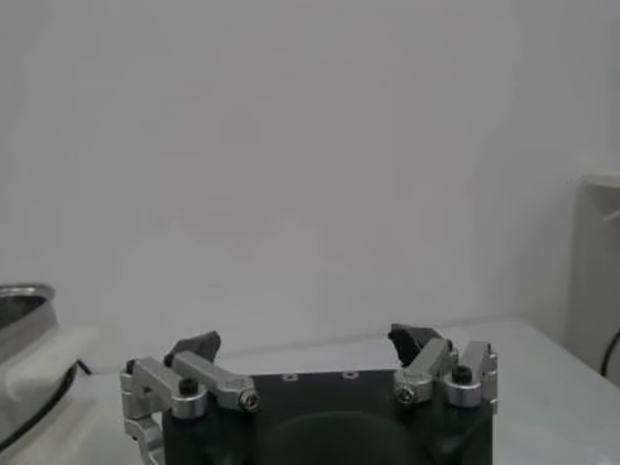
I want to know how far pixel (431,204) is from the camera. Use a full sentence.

Pixel (431,204) is at a depth of 64.8 centimeters.

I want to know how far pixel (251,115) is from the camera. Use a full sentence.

Pixel (251,115) is at a depth of 60.7 centimeters.

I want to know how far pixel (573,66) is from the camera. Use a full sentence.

Pixel (573,66) is at a depth of 62.1 centimeters.

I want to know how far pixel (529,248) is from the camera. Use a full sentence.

Pixel (529,248) is at a depth of 67.3 centimeters.

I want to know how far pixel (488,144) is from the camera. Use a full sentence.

Pixel (488,144) is at a depth of 63.5 centimeters.

